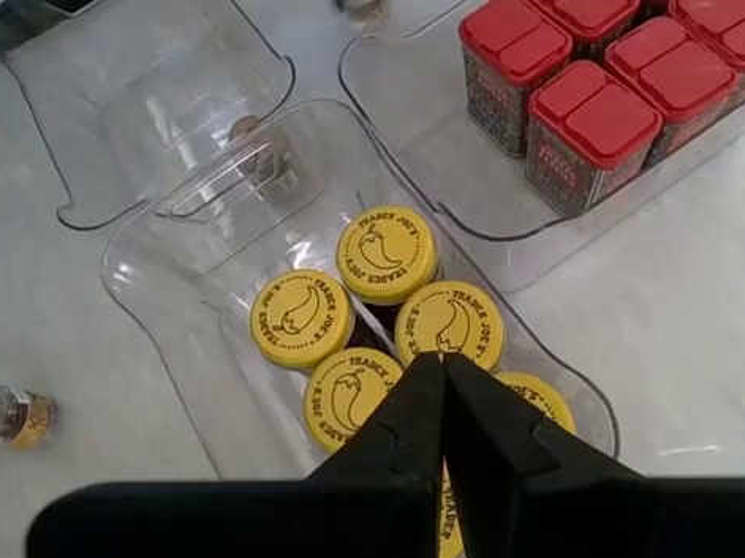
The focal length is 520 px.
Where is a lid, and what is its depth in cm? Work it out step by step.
Location: (301, 310)
Edge pixels: (258, 345), (344, 291)
Apparent size = √((344 - 258)² + (345 - 291)²) = 102 px
Actual size ≈ 4.9 cm
Distance = focal length · actual size / apparent size = 520 · 4.9 / 102 = 25.0 cm
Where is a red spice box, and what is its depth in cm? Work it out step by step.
Location: (597, 125)
Edge pixels: (541, 89), (623, 181)
Apparent size = √((623 - 541)² + (181 - 89)²) = 123 px
Actual size ≈ 7.2 cm
Distance = focal length · actual size / apparent size = 520 · 7.2 / 123 = 30.4 cm
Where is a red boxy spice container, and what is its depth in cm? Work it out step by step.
Location: (660, 60)
Edge pixels: (631, 32), (700, 128)
Apparent size = √((700 - 631)² + (128 - 32)²) = 118 px
Actual size ≈ 6.9 cm
Distance = focal length · actual size / apparent size = 520 · 6.9 / 118 = 30.4 cm
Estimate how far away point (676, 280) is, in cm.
33.4
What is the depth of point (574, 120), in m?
0.29
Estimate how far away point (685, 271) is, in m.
0.34
